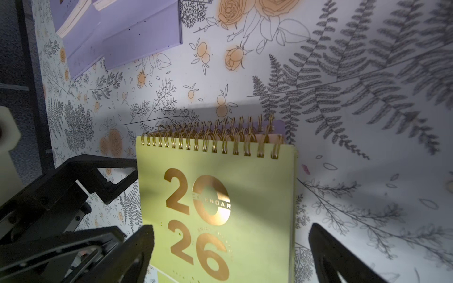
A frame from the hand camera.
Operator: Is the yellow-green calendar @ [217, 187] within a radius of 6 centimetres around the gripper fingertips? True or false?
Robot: true
